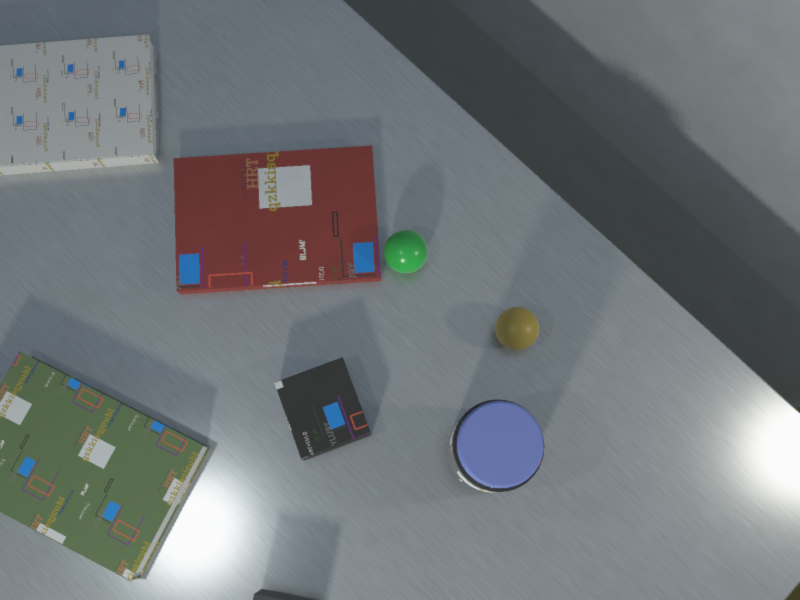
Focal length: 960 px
What is the Euclidean distance between the jar at x=496, y=447 and the spot at pixel x=202, y=507? Answer in millimetres.
302 mm
How distant is the ball at x=517, y=328 from the book at x=275, y=220? Answer in millimetres.
266 mm
What's the distance from my viewpoint to the ball at x=517, y=328? Answer in millimetres.
919 mm
